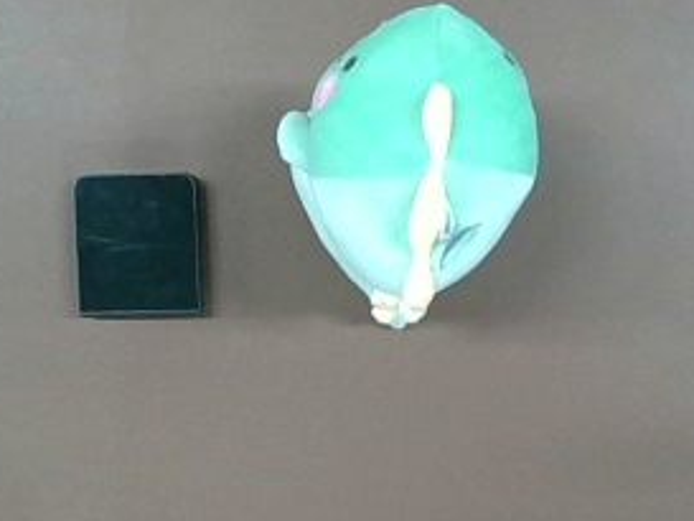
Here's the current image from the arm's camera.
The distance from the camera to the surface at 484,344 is 23.6 inches.
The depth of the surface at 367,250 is 17.2 inches.
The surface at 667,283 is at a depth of 23.6 inches.
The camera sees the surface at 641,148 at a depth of 23.3 inches.
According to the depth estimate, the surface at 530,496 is 23.9 inches from the camera.
